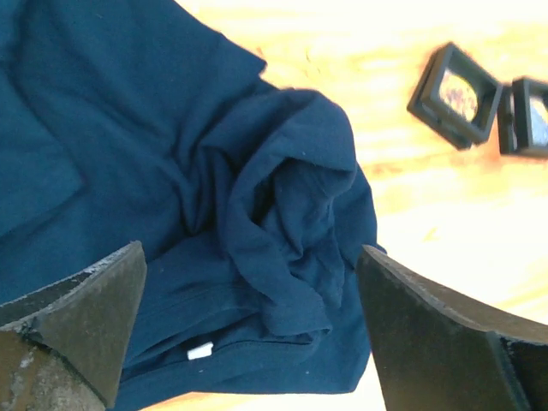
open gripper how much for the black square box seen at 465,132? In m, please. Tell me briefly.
It measures about 0.075 m.
